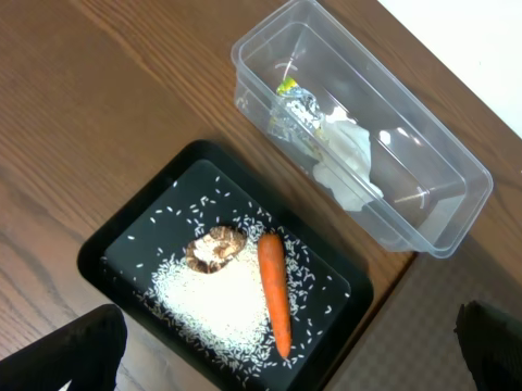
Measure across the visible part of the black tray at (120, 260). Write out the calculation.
True size ≈ 28.6 cm
Opposite edges: (134, 197), (332, 360)
Apparent size = √((332 − 134)² + (360 − 197)²) = 256 px
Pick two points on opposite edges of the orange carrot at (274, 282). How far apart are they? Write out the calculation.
True size ≈ 13.6 cm
Opposite edges: (268, 233), (285, 357)
Apparent size = √((285 − 268)² + (357 − 233)²) = 125 px
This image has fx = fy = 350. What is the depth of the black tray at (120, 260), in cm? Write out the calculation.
Depth = focal length × true size / apparent size = 350 × 28.6 / 256 = 39.1 cm
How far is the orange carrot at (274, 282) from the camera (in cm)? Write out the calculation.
Depth = focal length × true size / apparent size = 350 × 13.6 / 125 = 38.1 cm
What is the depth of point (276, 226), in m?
0.426
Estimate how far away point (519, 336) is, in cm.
7.3
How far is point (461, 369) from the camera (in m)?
0.452
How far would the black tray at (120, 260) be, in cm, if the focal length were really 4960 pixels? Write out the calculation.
Depth = focal length × true size / apparent size = 4960 × 28.6 / 256 = 554.1 cm
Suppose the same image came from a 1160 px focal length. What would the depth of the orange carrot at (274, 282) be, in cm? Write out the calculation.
Depth = focal length × true size / apparent size = 1160 × 13.6 / 125 = 126.2 cm
